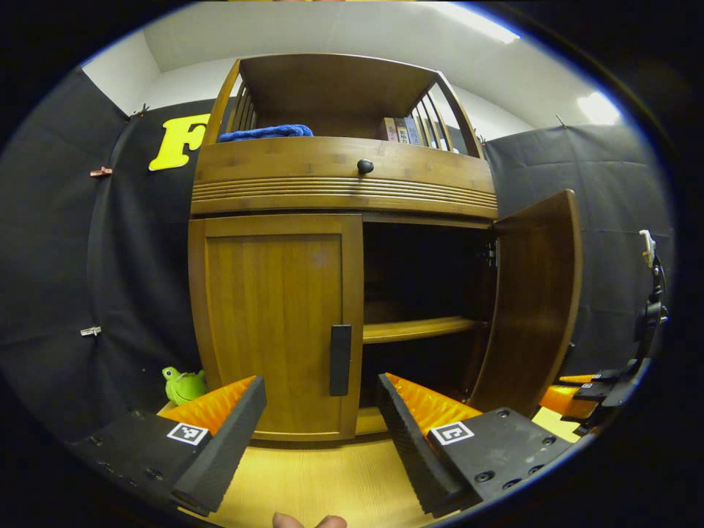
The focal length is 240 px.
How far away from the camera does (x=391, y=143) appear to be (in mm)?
364

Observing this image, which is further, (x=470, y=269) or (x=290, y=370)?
(x=470, y=269)

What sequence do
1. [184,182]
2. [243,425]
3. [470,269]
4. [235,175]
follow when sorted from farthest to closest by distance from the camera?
1. [184,182]
2. [470,269]
3. [235,175]
4. [243,425]

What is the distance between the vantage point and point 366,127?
0.74 m

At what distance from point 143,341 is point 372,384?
876 mm

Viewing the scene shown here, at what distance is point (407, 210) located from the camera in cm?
36.5

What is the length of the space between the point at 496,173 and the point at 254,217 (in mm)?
1321

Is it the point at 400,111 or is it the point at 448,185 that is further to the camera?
the point at 400,111

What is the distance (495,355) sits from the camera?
374 millimetres

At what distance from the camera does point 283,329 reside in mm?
338

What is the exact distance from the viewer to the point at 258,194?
323 millimetres

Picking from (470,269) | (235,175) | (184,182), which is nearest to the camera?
(235,175)

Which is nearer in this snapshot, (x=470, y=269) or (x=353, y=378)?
(x=353, y=378)

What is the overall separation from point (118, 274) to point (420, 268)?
3.545 ft

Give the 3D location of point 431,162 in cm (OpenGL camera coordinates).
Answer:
(15.0, 20.7, -37.3)

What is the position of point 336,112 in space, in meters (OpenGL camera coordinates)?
(-0.034, 0.651, -0.715)

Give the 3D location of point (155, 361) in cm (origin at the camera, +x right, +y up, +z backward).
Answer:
(-76.7, -44.7, -61.3)

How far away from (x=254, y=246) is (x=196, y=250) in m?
0.10

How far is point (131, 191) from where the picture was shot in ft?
1.83

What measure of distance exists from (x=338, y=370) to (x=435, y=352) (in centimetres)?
38.9

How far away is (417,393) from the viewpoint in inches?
4.48

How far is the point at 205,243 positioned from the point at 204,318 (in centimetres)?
13.5

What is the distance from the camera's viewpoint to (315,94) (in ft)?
1.94
